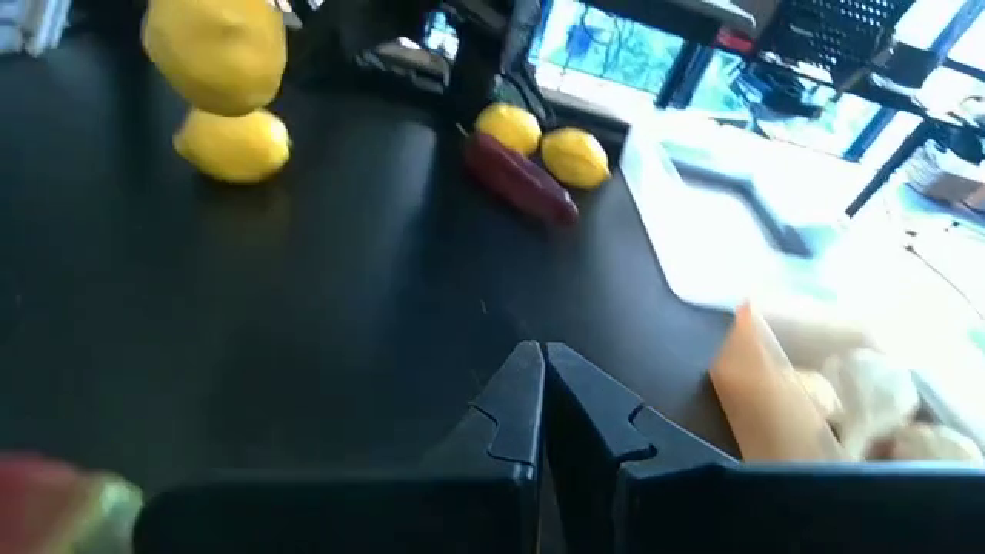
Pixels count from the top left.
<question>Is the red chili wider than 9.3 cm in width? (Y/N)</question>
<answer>N</answer>
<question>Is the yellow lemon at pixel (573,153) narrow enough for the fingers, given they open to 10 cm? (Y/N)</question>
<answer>Y</answer>
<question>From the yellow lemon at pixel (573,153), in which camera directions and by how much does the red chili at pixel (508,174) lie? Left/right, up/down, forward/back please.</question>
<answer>6.4 cm left; 3.2 cm down; 5.2 cm back</answer>
